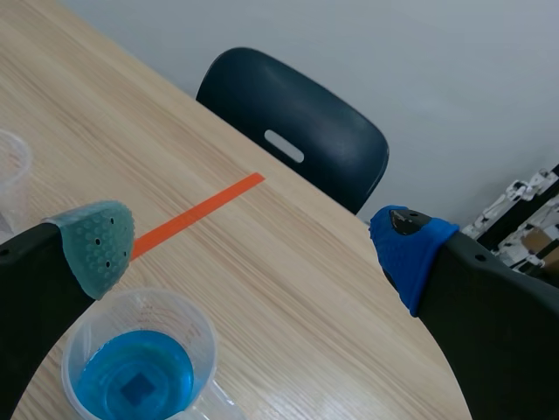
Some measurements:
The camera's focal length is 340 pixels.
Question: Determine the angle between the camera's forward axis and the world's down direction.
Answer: Roughly 50 degrees

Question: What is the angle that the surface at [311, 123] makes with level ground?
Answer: Roughly 63 degrees

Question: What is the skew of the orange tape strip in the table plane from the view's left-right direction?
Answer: Roughly 55 degrees

